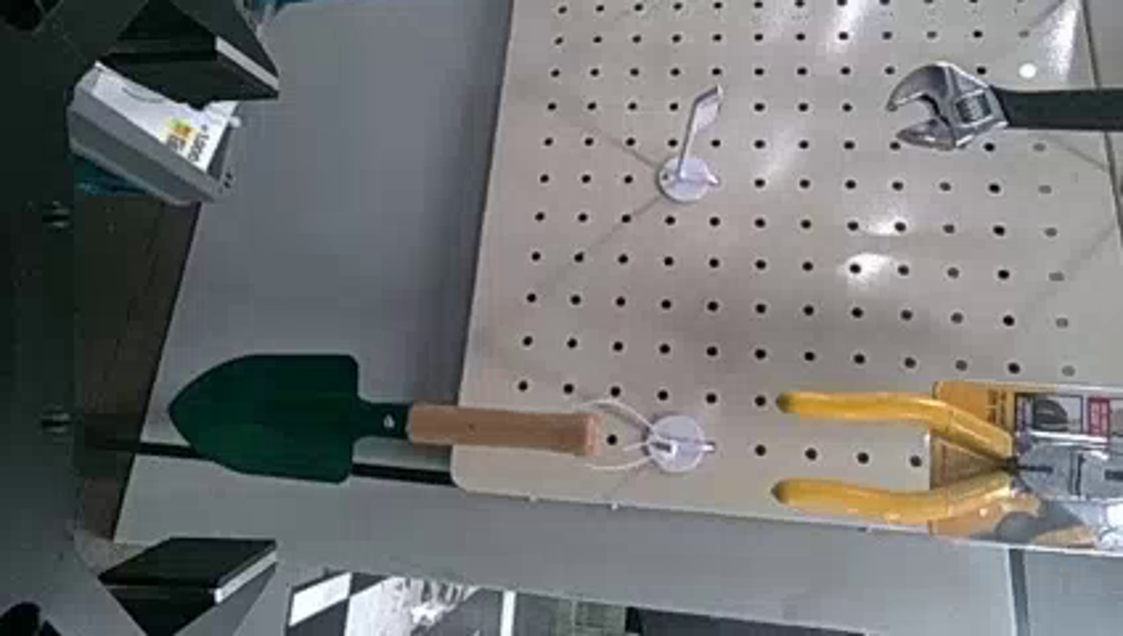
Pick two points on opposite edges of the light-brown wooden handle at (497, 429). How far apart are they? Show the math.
Physical span ≈ 8.8 cm
Endpoints: (408, 425), (596, 435)
Apparent span = √((596 − 408)² + (435 − 425)²) = 188 px
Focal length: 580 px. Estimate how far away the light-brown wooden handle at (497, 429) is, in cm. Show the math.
Depth = focal length × physical span / apparent span = 580 × 8.8 / 188 = 27.1 cm
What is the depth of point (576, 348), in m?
0.363
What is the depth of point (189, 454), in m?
0.378
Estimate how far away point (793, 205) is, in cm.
37.2
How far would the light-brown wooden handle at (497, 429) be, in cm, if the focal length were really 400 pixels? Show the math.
Depth = focal length × physical span / apparent span = 400 × 8.8 / 188 = 18.7 cm
